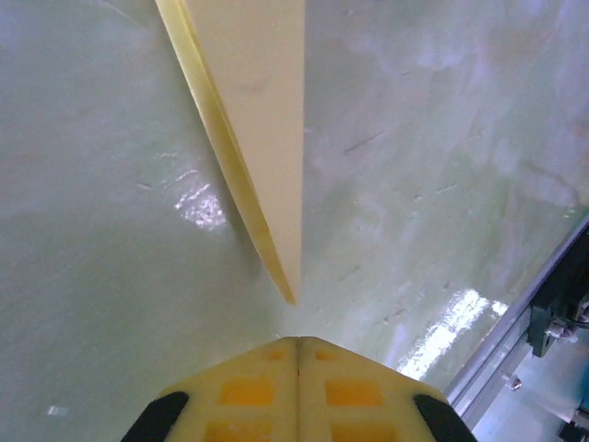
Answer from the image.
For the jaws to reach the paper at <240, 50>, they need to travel 1.0 cm left, 6.8 cm up and 0.1 cm back.
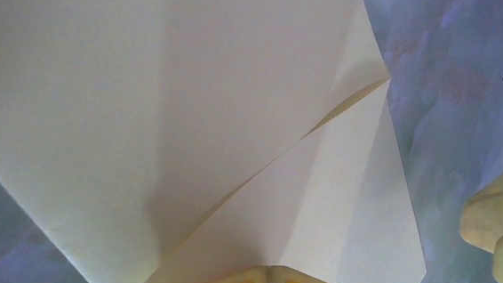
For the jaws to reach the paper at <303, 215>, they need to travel 1.0 cm right, 0.7 cm up and 1.2 cm forward.
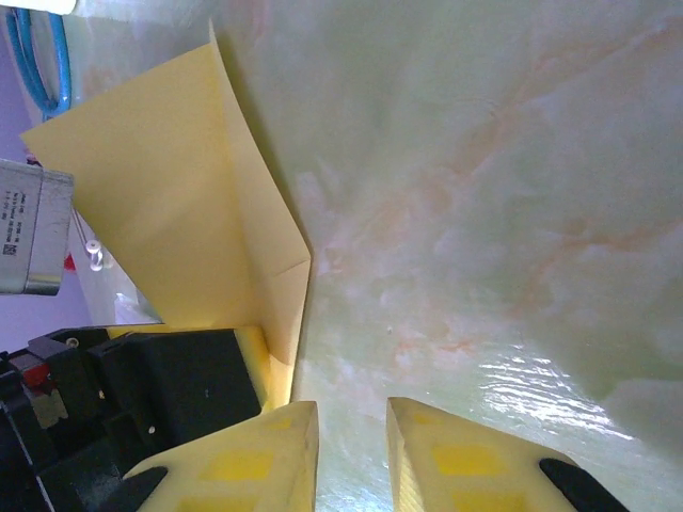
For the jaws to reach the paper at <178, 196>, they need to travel 7.2 cm left, 2.2 cm up and 10.0 cm forward.
